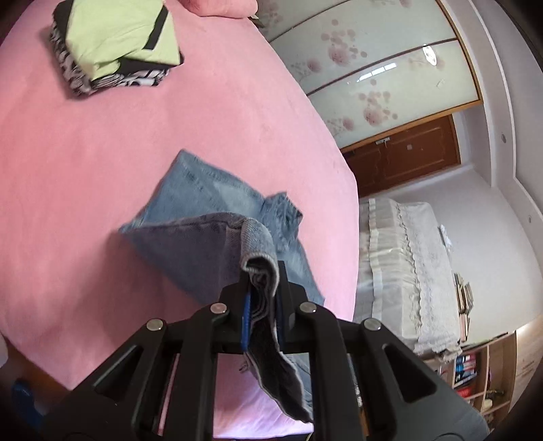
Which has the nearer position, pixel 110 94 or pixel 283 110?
pixel 110 94

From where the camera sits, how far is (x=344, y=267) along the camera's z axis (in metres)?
1.031

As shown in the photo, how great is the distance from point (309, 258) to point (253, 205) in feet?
1.067

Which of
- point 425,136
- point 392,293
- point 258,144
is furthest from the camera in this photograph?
point 425,136

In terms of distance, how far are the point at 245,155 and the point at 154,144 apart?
30.4 centimetres

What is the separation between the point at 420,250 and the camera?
1.695 metres

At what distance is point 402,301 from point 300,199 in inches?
53.00

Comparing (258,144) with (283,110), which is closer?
(258,144)

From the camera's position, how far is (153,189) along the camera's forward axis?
351 mm

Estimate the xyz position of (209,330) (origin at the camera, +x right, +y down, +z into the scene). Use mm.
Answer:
(-20, 41, 65)

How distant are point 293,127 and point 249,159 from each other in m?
0.525

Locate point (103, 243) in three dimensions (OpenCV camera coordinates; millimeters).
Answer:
(-251, 42, 251)

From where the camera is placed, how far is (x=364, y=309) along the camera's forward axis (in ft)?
4.771

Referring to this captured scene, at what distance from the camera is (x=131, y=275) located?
0.901 ft

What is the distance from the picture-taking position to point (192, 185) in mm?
418

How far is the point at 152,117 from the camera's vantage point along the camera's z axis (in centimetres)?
37.9

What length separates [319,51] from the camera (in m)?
1.698
